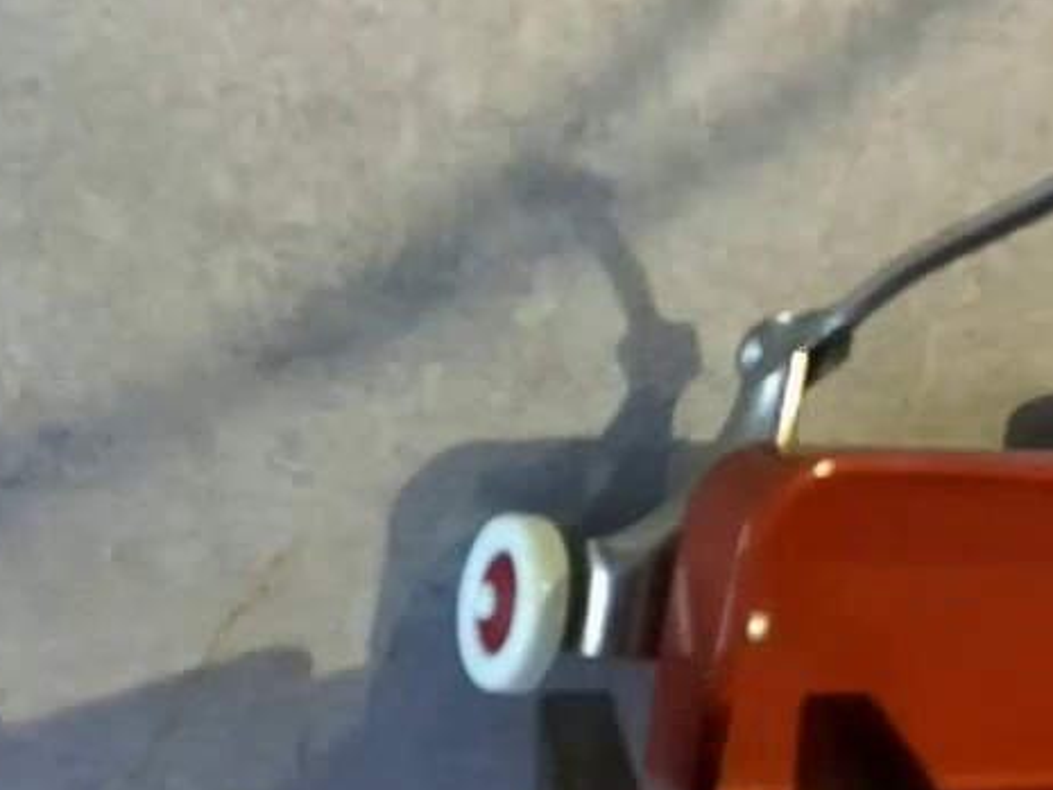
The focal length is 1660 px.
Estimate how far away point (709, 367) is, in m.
0.201
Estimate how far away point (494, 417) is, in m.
0.195
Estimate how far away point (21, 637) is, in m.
0.188
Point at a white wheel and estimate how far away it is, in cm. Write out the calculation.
Location: (517, 573)
Edges: (512, 514), (512, 693)
Span in the image = 693 - 514 = 179 px
Physical span ≈ 2.0 cm
Distance = focal length · physical span / span in the image = 1660 · 2.0 / 179 = 18.5 cm
